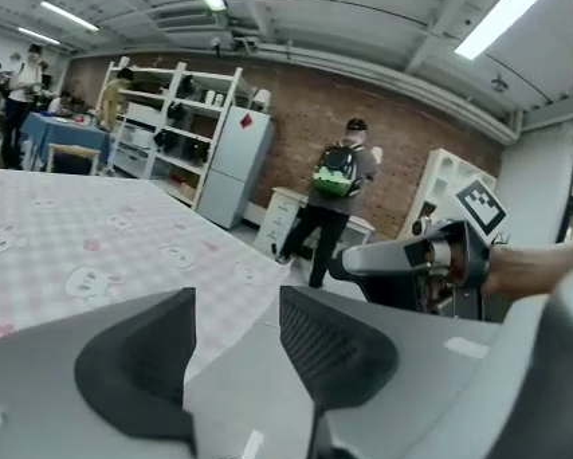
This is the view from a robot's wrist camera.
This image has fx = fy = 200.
- which one closer to camera, the point at (75, 278) or the point at (238, 164)? Answer in JSON.
- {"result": "point at (75, 278)"}
- Judging by depth only, is the point at (409, 145) nearer to the viewer than the point at (313, 57)? Answer in JSON.
- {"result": false}
- Tell me if the point at (58, 274) is farther away than the point at (172, 133). Answer in JSON.
- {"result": false}
- Q: distance between the point at (75, 278) and the point at (58, 274)? I need it in m. Answer in JSON.
- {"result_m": 0.03}
- Distance between the point at (409, 145) and the point at (238, 164) please
I need it in m. Answer in JSON.
- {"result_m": 2.28}
- I want to know how far the point at (67, 94) is from the camera. I need it in m. Answer in JSON.
- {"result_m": 1.85}
- How much distance lies between the point at (172, 133) and the point at (67, 94), point to point? I need it in m. Answer in JSON.
- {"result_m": 2.69}
